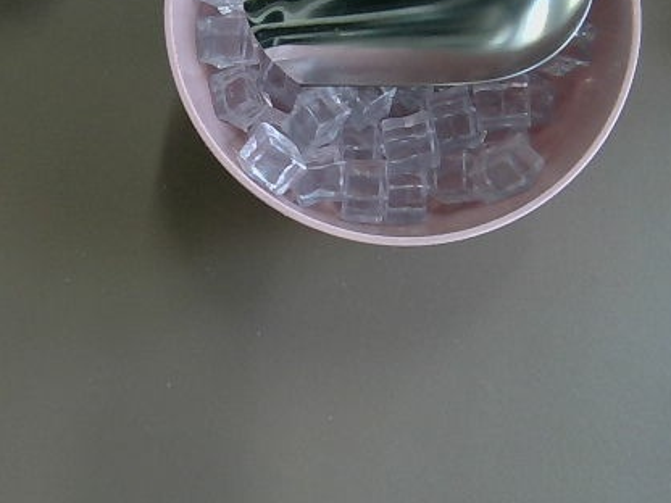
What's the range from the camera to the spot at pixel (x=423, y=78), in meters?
0.331
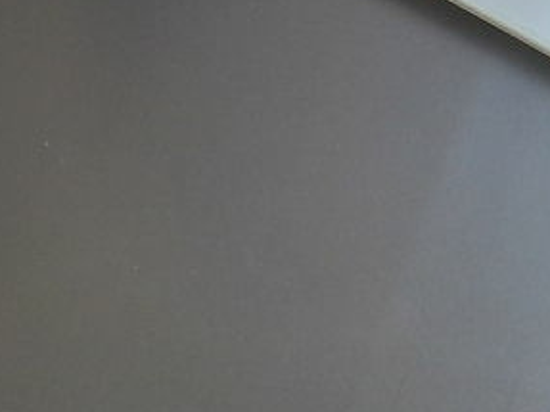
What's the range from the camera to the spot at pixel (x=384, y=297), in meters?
0.423
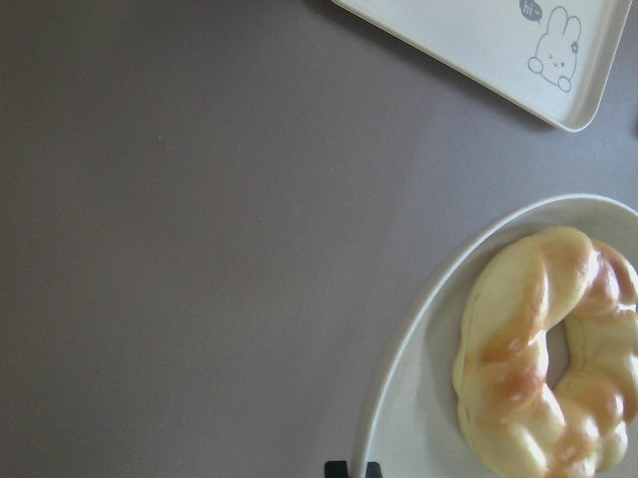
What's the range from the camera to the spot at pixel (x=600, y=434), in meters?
0.189
